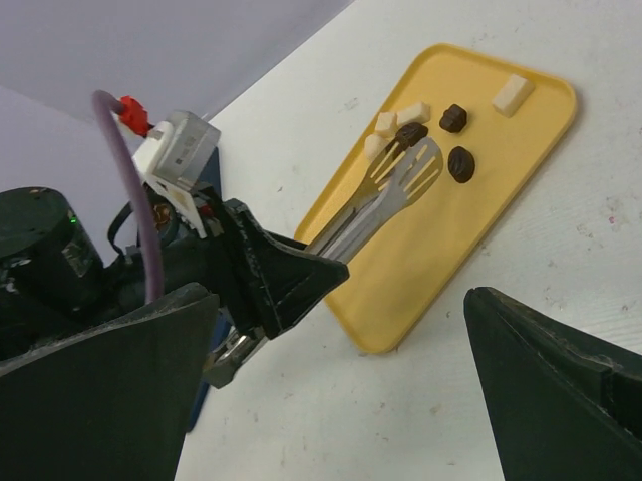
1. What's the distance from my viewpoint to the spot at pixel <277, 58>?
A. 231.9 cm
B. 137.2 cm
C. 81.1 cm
C
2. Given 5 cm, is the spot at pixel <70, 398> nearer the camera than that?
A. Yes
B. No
B
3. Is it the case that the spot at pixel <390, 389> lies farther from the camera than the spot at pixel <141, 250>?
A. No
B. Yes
B
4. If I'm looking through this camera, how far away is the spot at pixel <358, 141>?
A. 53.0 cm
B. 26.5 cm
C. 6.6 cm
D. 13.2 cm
A
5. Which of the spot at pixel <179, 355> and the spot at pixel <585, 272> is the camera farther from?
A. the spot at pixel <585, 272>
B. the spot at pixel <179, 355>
A
